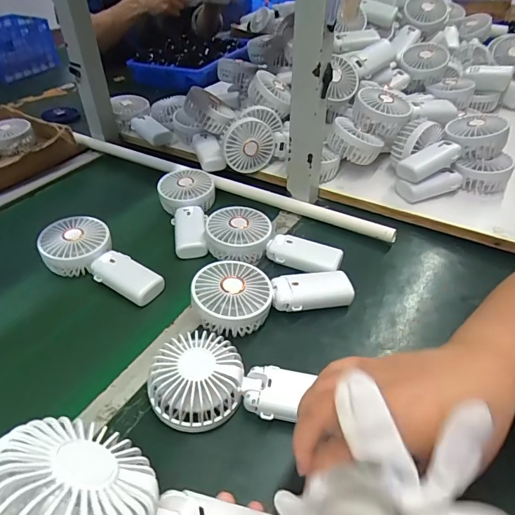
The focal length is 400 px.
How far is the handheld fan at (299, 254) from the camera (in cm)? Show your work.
Opposite edges: (204, 231), (342, 250)
Physical size ≈ 18.7 cm
Size in the image = √((342 - 204)² + (250 - 231)²) = 139 px
Distance = focal length × physical size / size in the image = 400 × 18.7 / 139 = 53.8 cm
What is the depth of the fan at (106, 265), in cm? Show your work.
Opposite edges: (38, 234), (164, 284)
Physical size ≈ 17.3 cm
Size in the image = √((164 - 38)² + (284 - 234)²) = 136 px
Distance = focal length × physical size / size in the image = 400 × 17.3 / 136 = 50.9 cm
